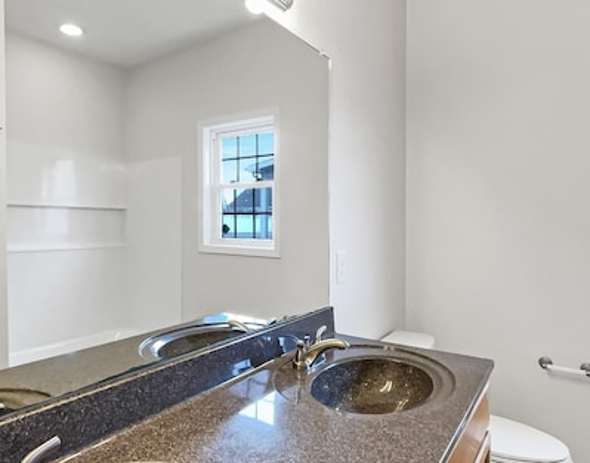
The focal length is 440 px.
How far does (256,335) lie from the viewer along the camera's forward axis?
4.16 feet

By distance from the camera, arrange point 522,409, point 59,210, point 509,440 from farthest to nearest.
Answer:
point 522,409 > point 509,440 > point 59,210

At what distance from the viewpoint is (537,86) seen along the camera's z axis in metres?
2.12

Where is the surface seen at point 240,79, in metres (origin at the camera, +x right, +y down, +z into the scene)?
(-0.16, -0.44, 1.34)

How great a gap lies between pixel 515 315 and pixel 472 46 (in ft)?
4.36

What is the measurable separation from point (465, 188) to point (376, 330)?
85 cm

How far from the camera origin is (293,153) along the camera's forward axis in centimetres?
150

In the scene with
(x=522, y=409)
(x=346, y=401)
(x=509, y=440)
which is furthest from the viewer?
(x=522, y=409)

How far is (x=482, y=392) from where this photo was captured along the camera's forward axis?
3.79 feet

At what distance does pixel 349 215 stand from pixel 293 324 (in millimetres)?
584

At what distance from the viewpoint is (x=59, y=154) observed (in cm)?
88

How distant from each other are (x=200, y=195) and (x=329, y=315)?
0.71m

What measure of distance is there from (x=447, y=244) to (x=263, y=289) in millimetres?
1297

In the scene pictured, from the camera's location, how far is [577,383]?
200 cm

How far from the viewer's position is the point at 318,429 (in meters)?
0.86

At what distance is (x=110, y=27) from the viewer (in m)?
0.97

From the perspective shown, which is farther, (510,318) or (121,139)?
(510,318)

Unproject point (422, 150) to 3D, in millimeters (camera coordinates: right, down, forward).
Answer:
(666, -418, 2398)

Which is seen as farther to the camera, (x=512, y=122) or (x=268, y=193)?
(x=512, y=122)

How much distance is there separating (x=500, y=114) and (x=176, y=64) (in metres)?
1.66

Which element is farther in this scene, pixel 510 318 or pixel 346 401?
pixel 510 318

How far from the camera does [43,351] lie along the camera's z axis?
823 mm

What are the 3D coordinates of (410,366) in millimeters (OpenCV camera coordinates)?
(356, 421, 1356)
